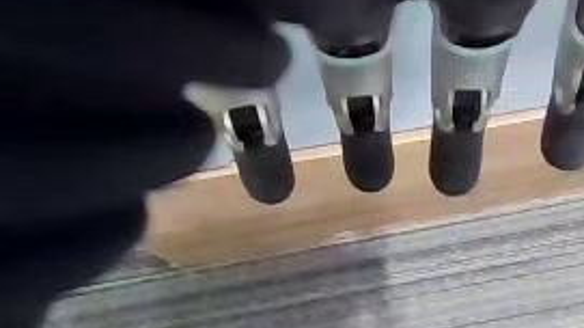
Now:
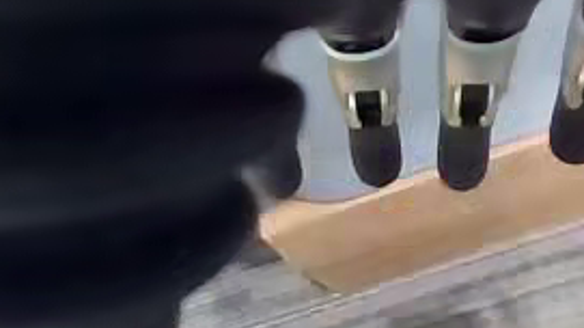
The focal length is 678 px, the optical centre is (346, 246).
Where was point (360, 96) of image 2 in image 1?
moved
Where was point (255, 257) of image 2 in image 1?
hidden
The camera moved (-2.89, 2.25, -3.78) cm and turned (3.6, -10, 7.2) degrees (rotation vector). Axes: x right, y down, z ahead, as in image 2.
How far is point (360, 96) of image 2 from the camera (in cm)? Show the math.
In image 1: it moved, so can't triangulate
Estimated depth ≈ 17.5 cm
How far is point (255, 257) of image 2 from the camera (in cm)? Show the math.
In image 1: hidden, so can't triangulate
Estimated depth ≈ 66.9 cm
